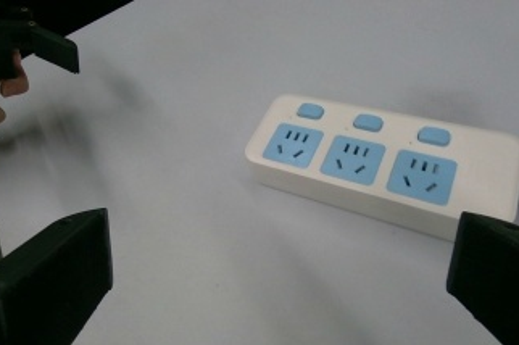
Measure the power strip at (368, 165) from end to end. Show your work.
Physical size: about 16.5 cm
Edge pixels: (248, 143), (517, 194)
Size in pixels = sqrt((517 - 248)^2 + (194 - 143)^2) = 274 px
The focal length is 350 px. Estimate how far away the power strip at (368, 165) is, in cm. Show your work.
Depth = focal length * physical size / size in pixels = 350 * 16.5 / 274 = 21.1 cm
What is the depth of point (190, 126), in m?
0.321
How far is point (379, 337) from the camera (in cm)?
19.5
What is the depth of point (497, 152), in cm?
20.8
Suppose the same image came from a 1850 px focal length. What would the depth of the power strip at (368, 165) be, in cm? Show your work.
Depth = focal length * physical size / size in pixels = 1850 * 16.5 / 274 = 111.4 cm
